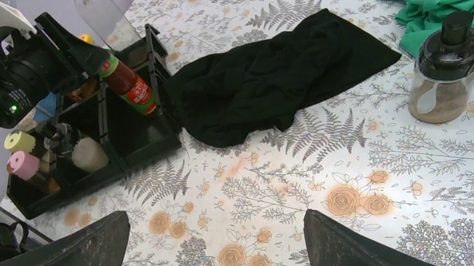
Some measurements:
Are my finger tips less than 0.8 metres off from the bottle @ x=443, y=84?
Yes.
